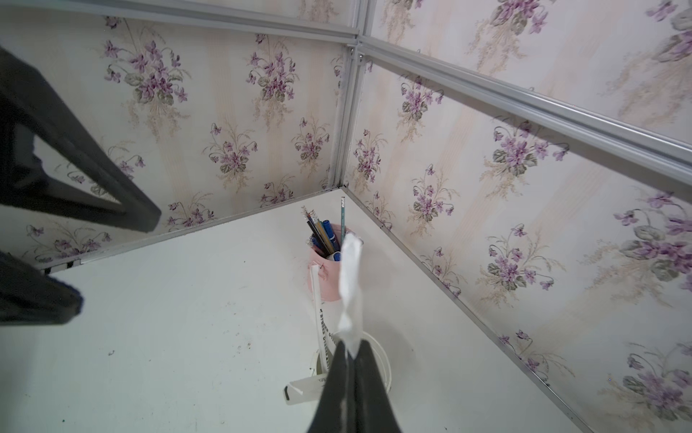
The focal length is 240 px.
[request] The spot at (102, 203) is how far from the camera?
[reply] The range from the camera to the spot at (102, 203) is 122 mm.
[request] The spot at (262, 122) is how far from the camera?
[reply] The range from the camera to the spot at (262, 122) is 599 mm.
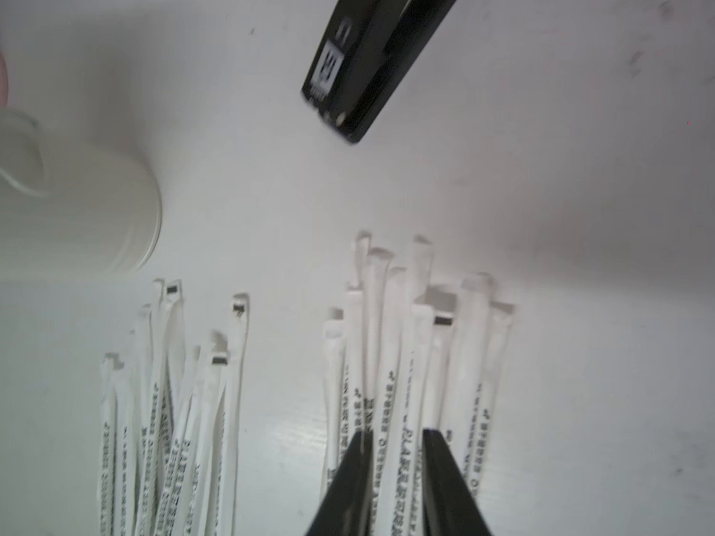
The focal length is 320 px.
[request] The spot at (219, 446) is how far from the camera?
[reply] The range from the camera to the spot at (219, 446) is 239 mm.
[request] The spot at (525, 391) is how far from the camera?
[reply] The range from the camera to the spot at (525, 391) is 167 mm.
